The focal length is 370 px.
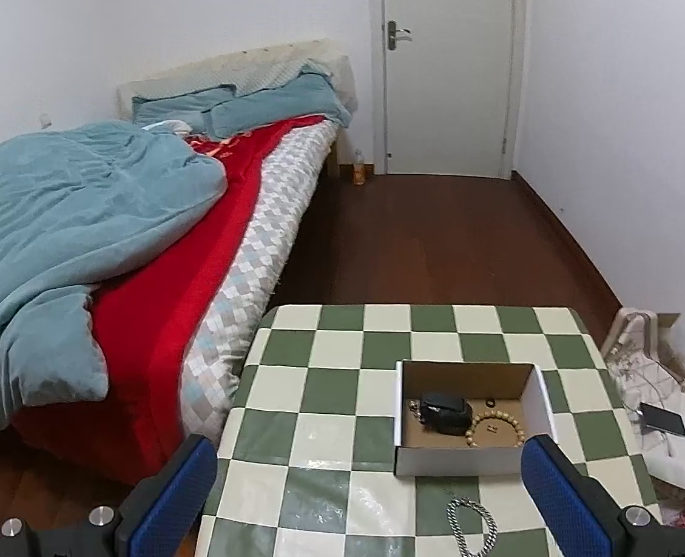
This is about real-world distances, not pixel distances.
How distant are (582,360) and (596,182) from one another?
118.6 cm

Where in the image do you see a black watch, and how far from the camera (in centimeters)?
(446, 411), 39.6 centimeters

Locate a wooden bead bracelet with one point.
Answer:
(495, 429)

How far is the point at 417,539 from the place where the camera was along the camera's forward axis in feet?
1.015

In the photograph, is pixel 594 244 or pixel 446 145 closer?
pixel 594 244

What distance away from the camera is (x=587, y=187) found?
1359mm

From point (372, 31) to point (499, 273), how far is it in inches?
62.11

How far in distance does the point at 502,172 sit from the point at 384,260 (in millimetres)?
1342

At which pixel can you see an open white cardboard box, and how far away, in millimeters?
[471, 463], 342 millimeters

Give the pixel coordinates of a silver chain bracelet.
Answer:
(472,529)

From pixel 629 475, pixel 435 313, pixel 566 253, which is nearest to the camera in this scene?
pixel 629 475

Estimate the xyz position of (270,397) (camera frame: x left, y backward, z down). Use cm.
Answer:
(10.0, -48.1, 15.9)

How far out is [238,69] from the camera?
1.965m

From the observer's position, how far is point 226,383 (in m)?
0.518

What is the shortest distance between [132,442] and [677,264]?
1.438 meters

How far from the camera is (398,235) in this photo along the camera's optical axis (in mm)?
1717

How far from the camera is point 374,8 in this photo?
175.6cm

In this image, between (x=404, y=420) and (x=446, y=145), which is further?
(x=446, y=145)

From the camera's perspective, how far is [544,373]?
0.475 meters

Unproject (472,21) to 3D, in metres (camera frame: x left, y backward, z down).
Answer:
(-0.720, -1.732, -1.564)

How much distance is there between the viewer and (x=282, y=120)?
5.791 feet

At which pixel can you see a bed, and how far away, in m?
[134,255], 0.657 m
